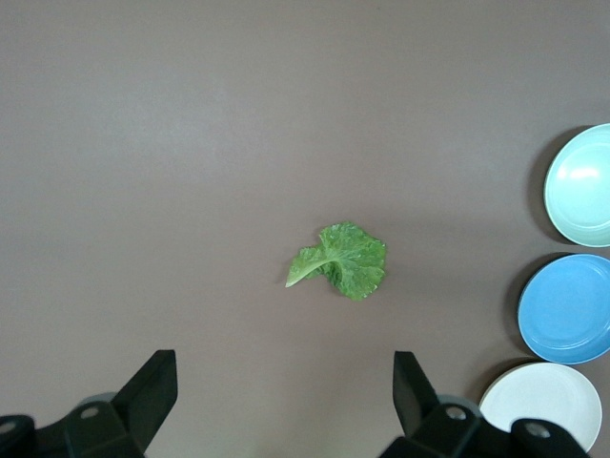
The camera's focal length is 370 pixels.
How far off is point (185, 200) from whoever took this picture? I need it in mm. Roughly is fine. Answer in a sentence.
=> Point (185, 200) sits about 598 mm away.
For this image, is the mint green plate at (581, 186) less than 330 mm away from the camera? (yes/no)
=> No.
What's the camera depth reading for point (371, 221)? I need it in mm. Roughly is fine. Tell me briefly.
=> Estimated at 614 mm.
